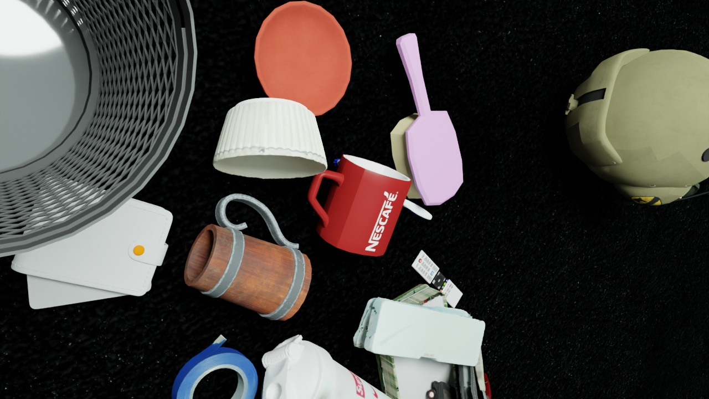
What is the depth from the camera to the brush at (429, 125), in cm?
67.9
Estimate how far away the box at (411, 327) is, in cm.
67.0
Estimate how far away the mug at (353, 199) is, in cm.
59.8
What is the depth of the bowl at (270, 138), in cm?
52.3
